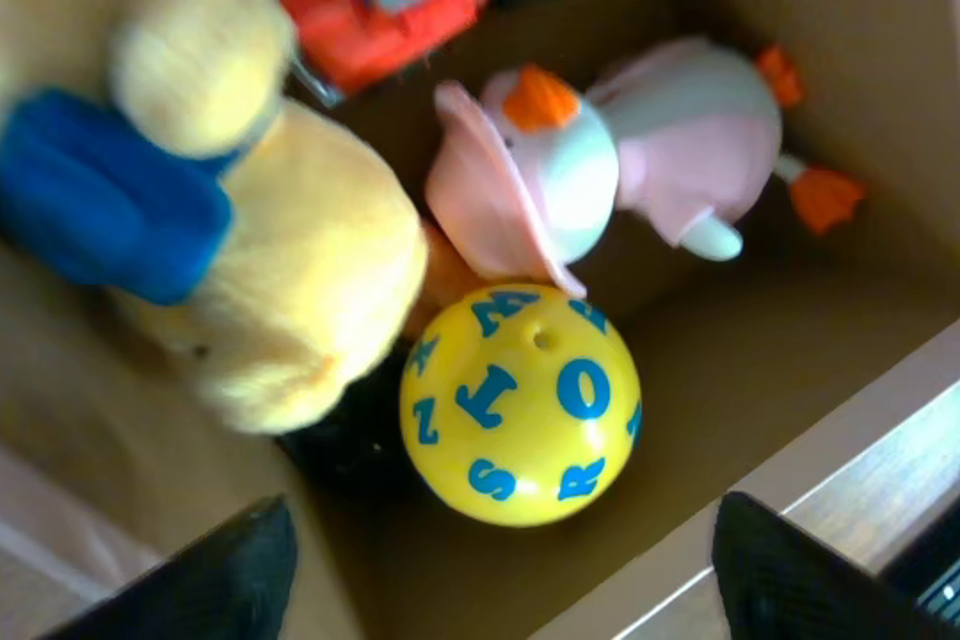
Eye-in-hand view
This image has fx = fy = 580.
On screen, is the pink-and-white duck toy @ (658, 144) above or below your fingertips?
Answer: above
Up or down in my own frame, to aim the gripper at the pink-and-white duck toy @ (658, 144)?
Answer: up
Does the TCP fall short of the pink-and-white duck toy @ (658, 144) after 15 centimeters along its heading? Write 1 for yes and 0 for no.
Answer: 0
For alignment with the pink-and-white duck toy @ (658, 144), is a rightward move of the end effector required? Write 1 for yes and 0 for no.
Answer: 1
